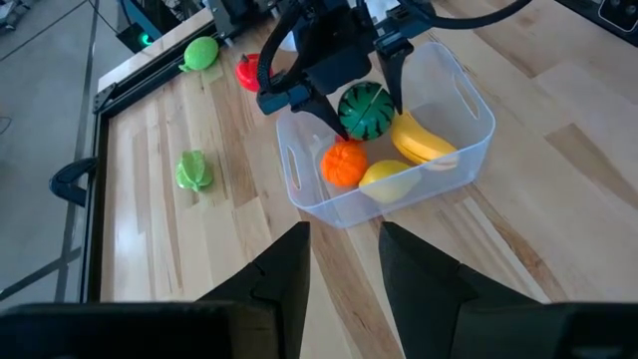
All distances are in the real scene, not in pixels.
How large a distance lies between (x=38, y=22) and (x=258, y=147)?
15.876 feet

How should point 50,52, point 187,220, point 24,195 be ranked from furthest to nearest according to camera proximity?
point 50,52 → point 24,195 → point 187,220

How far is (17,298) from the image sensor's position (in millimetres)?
1815

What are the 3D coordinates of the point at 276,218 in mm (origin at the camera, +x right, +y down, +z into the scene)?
(-56, 44, 401)

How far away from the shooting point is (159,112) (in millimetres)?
606

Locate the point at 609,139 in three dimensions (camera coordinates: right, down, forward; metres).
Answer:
(0.271, -0.041, 0.301)

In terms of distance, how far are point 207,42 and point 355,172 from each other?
1.391 ft

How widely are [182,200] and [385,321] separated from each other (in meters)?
0.334

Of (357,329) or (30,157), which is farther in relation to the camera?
(30,157)

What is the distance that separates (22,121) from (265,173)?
11.747 feet

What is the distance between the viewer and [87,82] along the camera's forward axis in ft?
8.943

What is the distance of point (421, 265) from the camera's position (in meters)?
0.074

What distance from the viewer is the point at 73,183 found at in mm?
577

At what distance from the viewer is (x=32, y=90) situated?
3.070m

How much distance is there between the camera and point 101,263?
0.479 metres

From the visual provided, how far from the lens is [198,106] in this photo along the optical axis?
0.568 m
